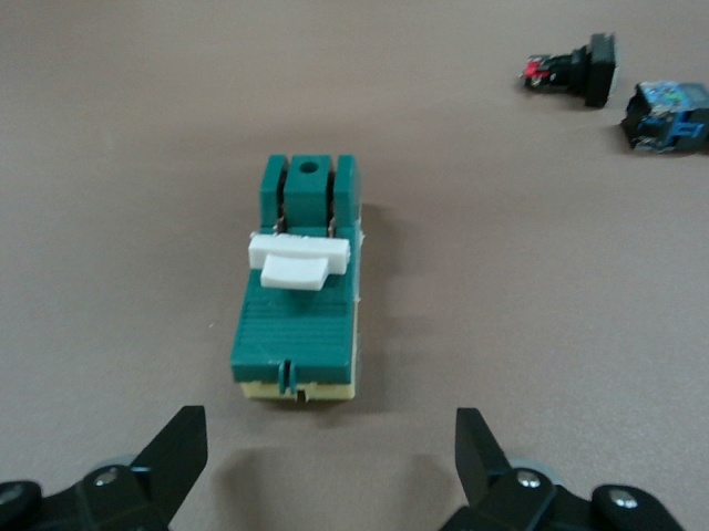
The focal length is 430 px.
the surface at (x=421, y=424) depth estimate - 0.16 meters
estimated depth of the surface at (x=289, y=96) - 0.34 meters
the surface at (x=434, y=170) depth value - 0.27 meters
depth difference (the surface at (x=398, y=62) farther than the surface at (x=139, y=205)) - 0.11 meters
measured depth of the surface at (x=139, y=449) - 0.16 meters
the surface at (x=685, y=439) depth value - 0.16 meters
